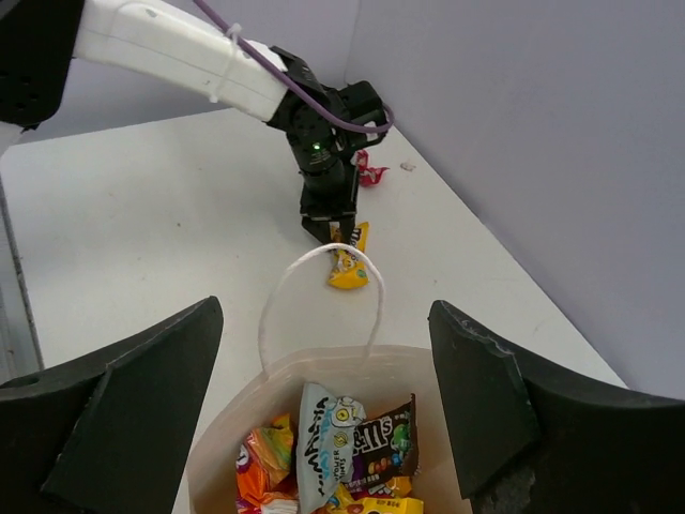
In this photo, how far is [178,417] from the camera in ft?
0.36

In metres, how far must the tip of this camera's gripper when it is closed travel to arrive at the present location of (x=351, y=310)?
0.47

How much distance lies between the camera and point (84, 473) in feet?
0.23

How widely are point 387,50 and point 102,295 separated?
693mm

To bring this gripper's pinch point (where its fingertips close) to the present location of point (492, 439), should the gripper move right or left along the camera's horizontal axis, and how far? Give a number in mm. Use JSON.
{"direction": "right", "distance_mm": 38}

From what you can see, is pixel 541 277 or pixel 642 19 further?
pixel 541 277

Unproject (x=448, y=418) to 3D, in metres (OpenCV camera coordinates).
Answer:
(0.032, 0.046, 0.124)

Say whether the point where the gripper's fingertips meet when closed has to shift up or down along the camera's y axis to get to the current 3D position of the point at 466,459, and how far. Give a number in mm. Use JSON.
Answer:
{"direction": "down", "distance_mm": 34}

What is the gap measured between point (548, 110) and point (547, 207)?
14.7cm

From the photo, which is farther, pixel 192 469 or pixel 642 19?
pixel 642 19

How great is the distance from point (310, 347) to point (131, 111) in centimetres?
57.3

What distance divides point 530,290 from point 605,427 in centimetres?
70.8

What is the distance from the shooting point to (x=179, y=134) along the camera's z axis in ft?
2.50

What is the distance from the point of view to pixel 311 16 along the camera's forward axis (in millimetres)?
821

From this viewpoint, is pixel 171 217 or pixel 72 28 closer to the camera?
pixel 72 28

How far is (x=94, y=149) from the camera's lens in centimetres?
70.1

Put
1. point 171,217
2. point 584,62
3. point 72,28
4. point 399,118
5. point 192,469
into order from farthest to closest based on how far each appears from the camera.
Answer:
point 399,118
point 171,217
point 584,62
point 72,28
point 192,469

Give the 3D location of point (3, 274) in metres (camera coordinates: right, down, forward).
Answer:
(-0.452, 0.015, 0.552)

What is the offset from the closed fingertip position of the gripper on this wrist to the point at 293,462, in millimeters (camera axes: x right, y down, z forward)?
(-30, 128, 155)

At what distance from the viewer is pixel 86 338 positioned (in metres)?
0.52

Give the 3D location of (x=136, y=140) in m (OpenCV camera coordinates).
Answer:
(-0.363, -0.215, 0.732)

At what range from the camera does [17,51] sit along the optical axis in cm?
29.5

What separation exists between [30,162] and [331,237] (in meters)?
0.50

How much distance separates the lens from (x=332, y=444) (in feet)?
1.10

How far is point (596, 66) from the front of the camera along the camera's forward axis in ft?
1.76

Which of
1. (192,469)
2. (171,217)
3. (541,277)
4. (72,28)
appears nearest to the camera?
(192,469)

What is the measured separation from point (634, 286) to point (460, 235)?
27.0 centimetres
